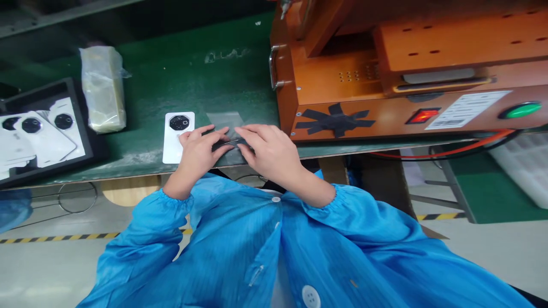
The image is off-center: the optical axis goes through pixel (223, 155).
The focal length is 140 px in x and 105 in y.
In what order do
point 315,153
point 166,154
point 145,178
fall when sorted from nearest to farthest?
point 315,153
point 166,154
point 145,178

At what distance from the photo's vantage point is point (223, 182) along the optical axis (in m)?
0.458

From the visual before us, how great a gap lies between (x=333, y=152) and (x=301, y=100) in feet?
0.587

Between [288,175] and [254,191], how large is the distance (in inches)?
7.90

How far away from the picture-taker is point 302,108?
0.208 metres

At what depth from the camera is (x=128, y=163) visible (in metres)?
0.340

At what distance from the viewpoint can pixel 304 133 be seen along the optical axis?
0.241 m

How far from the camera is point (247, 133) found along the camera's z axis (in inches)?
8.94

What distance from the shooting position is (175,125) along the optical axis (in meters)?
0.334

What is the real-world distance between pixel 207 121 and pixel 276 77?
0.610ft

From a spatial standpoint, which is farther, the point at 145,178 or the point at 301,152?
the point at 145,178

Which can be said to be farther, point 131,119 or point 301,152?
point 131,119

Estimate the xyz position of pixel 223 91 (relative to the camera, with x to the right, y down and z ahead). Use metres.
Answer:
(-0.001, -0.206, 0.333)

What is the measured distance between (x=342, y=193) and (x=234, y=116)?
0.282 metres

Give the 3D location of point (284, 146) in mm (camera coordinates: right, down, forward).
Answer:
(93, -19, 209)

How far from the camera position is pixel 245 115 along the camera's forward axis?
31.7cm

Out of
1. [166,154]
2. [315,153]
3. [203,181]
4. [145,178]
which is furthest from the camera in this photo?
[145,178]

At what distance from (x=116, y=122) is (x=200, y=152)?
0.750ft

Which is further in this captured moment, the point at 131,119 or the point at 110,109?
the point at 131,119

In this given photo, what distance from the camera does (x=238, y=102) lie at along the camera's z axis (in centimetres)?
32.5

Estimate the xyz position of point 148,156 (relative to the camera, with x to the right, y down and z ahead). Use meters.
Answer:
(-0.185, 0.002, 0.336)

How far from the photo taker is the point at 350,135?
0.240m

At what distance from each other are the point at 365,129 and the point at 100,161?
57.3 centimetres
